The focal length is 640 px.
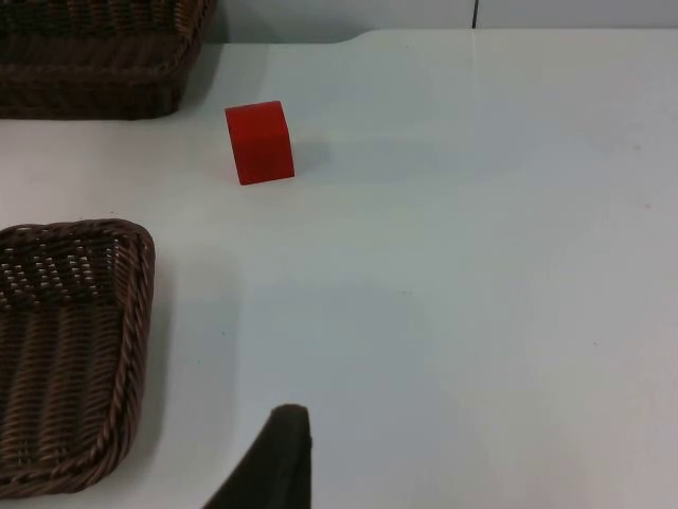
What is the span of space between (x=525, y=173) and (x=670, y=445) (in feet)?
0.84

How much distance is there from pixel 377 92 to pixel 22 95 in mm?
336

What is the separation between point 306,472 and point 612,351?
15.38 inches

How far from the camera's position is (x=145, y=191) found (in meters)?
0.57

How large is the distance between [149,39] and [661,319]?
571mm

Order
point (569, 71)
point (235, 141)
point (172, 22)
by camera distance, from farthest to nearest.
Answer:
point (172, 22)
point (569, 71)
point (235, 141)

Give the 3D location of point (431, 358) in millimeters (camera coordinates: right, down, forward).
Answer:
(65, 59, 444)

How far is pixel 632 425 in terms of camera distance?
40.6cm

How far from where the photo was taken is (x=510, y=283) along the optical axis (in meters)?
0.48

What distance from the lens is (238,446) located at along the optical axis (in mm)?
409

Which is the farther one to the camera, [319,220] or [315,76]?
[315,76]

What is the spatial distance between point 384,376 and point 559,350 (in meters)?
0.12

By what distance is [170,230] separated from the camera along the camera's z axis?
53.6 cm

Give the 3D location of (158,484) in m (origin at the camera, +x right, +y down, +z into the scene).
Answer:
(-0.109, 0.129, 0.397)

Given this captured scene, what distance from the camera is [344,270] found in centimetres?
49.9

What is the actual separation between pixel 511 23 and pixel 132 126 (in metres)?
0.42

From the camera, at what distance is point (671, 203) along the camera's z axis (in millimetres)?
530

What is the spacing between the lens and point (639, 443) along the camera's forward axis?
0.40 m

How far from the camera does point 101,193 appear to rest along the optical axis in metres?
0.57

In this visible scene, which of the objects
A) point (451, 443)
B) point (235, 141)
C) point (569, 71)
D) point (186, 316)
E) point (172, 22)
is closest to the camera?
point (451, 443)

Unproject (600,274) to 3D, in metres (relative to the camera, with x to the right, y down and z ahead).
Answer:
(0.196, 0.001, 0.486)

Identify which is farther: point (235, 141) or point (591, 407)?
point (235, 141)

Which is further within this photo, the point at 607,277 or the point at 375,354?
the point at 607,277
